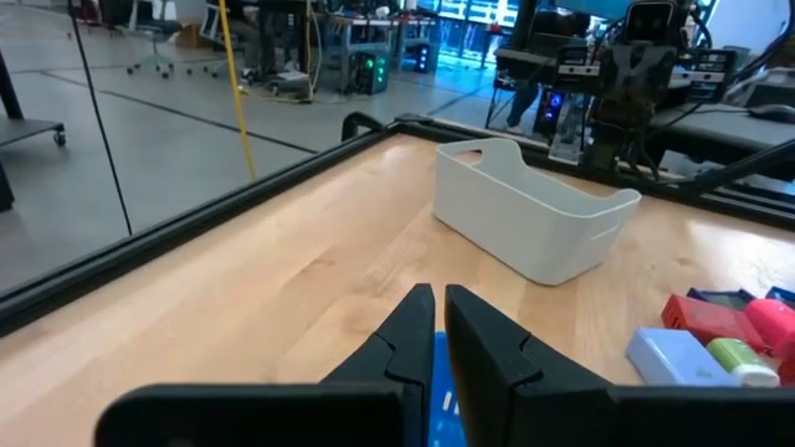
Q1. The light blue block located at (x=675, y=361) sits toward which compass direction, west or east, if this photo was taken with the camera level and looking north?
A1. east

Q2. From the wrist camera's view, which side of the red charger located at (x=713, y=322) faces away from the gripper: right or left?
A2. right

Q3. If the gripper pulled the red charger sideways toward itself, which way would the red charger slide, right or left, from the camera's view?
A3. left

